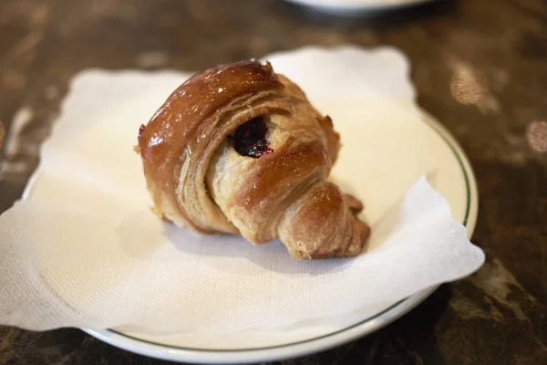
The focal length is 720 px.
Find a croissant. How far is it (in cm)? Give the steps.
Position in the image: (249, 162)
Edges: (161, 106), (366, 237)
Apparent size = √((366 − 161)² + (237 − 106)²) = 243 px
Actual size ≈ 9.6 cm
Distance = focal length × actual size ÷ apparent size = 720 × 9.6 ÷ 243 = 28.4 cm
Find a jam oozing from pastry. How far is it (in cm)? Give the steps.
Position in the image: (252, 139)
Edges: (245, 155), (259, 117)
Apparent size = √((259 − 245)² + (155 − 117)²) = 40 px
Actual size ≈ 1.7 cm
Distance = focal length × actual size ÷ apparent size = 720 × 1.7 ÷ 40 = 30.6 cm
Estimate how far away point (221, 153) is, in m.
0.29
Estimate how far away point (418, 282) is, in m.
0.26
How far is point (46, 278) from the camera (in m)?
0.28
